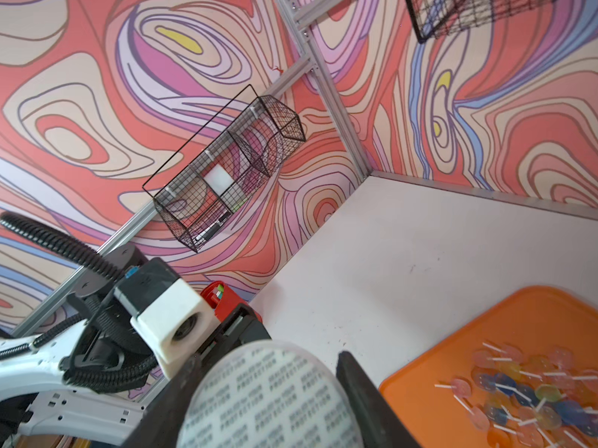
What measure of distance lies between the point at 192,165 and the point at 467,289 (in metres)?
0.614

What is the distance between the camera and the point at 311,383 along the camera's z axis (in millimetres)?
81

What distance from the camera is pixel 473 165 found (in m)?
0.589

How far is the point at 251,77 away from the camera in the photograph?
0.642 metres

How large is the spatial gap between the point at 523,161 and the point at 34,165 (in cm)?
96.8

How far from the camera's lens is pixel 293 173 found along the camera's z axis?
78.1 centimetres

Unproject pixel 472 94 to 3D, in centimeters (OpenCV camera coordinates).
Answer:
(31.3, -22.2, 49.7)

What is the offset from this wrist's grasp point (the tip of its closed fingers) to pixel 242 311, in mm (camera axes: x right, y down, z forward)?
(-40, 21, 121)

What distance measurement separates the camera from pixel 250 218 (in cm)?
75.3

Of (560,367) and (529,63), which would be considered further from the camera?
(529,63)

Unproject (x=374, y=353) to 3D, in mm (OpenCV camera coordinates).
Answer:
(135, 221, 477)

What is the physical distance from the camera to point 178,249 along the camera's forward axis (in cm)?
66.9

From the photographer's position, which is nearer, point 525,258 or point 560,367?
point 560,367

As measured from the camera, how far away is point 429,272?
0.528 metres

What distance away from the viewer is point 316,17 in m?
0.582

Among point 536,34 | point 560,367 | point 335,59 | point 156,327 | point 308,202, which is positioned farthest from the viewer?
point 308,202

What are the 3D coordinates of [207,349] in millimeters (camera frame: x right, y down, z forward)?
(-72, 91, 189)

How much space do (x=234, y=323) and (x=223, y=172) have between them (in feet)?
1.303

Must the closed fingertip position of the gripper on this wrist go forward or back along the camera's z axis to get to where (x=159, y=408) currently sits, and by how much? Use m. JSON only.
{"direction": "back", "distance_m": 0.031}

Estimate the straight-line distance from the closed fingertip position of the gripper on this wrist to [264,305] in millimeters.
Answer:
646

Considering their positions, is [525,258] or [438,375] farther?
[525,258]

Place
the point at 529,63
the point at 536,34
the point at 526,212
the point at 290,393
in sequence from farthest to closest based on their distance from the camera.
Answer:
the point at 526,212, the point at 529,63, the point at 536,34, the point at 290,393

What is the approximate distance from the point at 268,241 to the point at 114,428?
0.539 meters

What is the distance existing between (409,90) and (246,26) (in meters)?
0.413

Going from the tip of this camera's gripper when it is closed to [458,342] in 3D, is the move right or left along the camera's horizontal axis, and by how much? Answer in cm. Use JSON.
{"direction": "right", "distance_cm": 25.6}

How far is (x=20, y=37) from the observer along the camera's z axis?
0.413m
